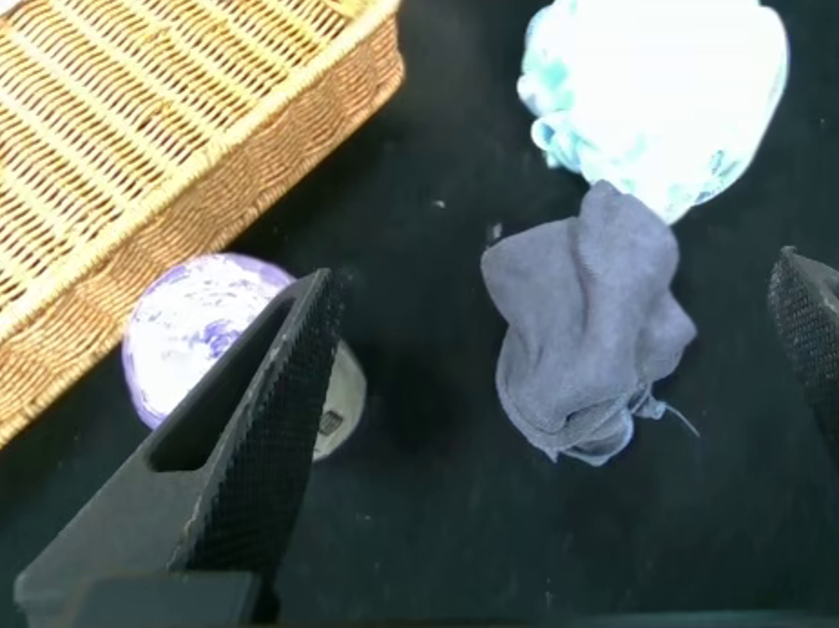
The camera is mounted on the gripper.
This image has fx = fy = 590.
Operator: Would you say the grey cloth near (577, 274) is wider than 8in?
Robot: No.
